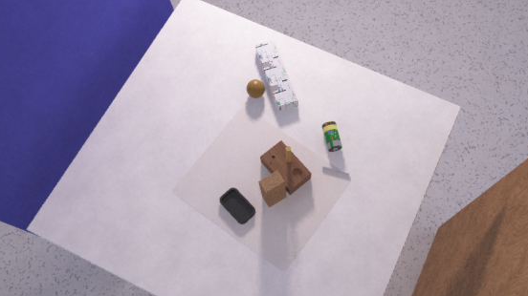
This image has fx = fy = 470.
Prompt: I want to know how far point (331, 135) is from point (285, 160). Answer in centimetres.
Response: 11.8

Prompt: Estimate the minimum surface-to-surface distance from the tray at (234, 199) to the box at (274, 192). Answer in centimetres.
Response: 2.7

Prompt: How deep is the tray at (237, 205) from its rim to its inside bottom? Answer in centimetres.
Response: 0.8

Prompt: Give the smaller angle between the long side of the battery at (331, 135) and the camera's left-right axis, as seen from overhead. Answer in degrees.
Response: 79

